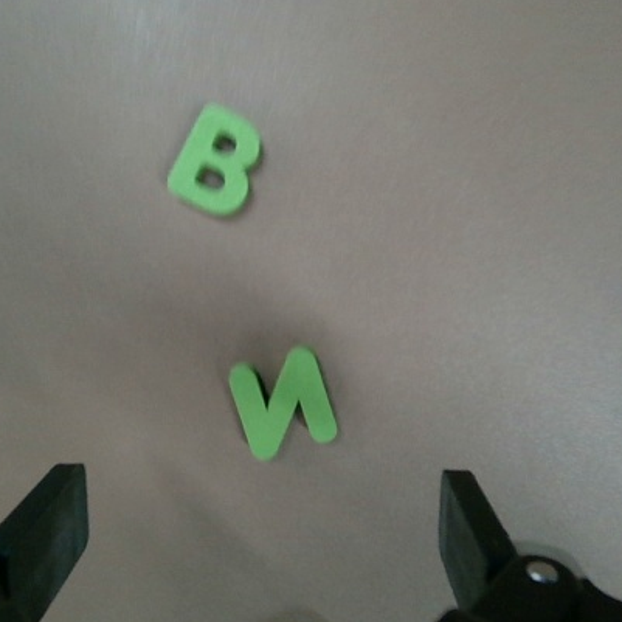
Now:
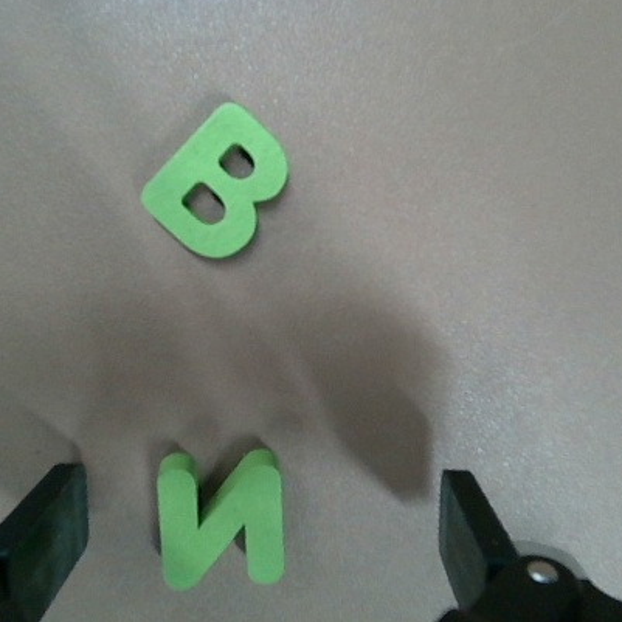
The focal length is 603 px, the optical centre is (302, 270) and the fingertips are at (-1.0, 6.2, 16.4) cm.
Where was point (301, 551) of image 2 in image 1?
[349, 415]
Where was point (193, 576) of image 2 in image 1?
[272, 448]
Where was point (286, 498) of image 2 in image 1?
[327, 377]
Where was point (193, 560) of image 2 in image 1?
[269, 436]
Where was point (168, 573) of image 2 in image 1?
[253, 447]
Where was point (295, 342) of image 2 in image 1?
[300, 264]
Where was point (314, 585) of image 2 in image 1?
[365, 439]
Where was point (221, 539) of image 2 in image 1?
[284, 414]
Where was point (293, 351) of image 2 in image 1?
[301, 271]
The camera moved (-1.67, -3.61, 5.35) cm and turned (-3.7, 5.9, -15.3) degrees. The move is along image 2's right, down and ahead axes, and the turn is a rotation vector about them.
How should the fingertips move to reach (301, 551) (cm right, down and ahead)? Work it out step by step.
Same point in image 1: (349, 415)
Lens distortion: small
Corrected for the turn = (349, 415) rotated by (3.7, -5.9, 15.3) degrees = (253, 374)
Shift in y = 374 − 551 = -177 px
Pixels from centre = 374 − 270 = 104 px
Depth = (focal length × move down − pixels from centre × move ahead) ÷ shift = (603 × (-3.61) − 104 × 5.35) ÷ (-177) = (-2176.83 − 556.4) ÷ (-177) = -2733.23 ÷ (-177) = 15.4 cm
Right of the camera = (x − centre x) × depth ÷ focal length = (301 − 302) × 15.4 ÷ 603 = 0.0 cm
Down from the camera = (y − centre y) × depth ÷ focal length = (551 − 270) × 15.4 ÷ 603 = 7.2 cm
From the fingertips = (right, down, depth) − fingertips = (0.0, 7.2, 15.4) − (-1.0, 6.2, 16.4) = (1.0, 1.0, -1.0) cm
Between the fingers? yes
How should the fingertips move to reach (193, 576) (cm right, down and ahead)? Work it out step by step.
Same point in image 1: (272, 448)
Lens distortion: small
Corrected for the turn = (272, 448) rotated by (3.7, -5.9, 15.3) degrees = (170, 387)
Shift in y = 387 − 576 = -189 px
Pixels from centre = 387 − 270 = 117 px
Depth = (focal length × move down − pixels from centre × move ahead) ÷ shift = (603 × (-3.61) − 117 × 5.35) ÷ (-189) = (-2176.83 − 625.95) ÷ (-189) = -2802.78 ÷ (-189) = 14.8 cm
Right of the camera = (x − centre x) × depth ÷ focal length = (193 − 302) × 14.8 ÷ 603 = -2.7 cm
Down from the camera = (y − centre y) × depth ÷ focal length = (576 − 270) × 14.8 ÷ 603 = 7.5 cm
From the fingertips = (right, down, depth) − fingertips = (-2.7, 7.5, 14.8) − (-1.0, 6.2, 16.4) = (-1.7, 1.3, -1.6) cm
Between the fingers? maybe
